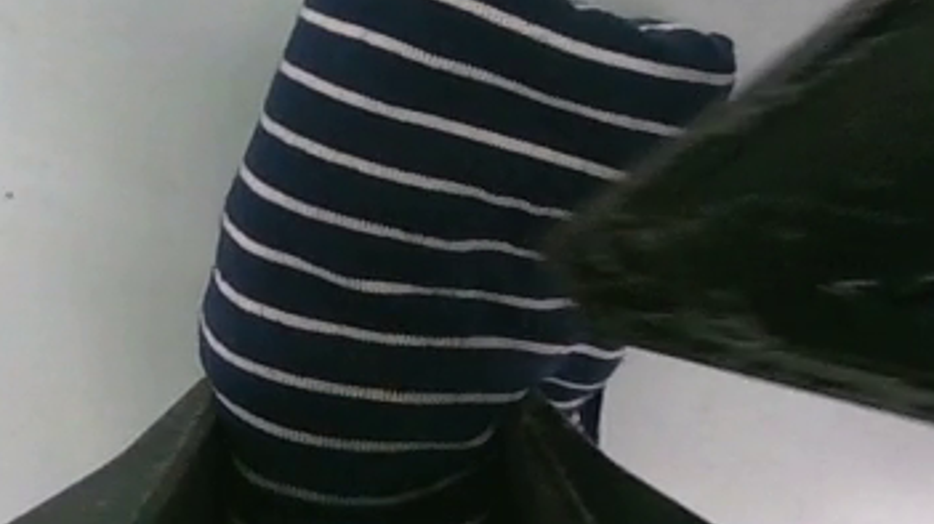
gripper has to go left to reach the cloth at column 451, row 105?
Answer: no
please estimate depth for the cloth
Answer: 11.6 centimeters
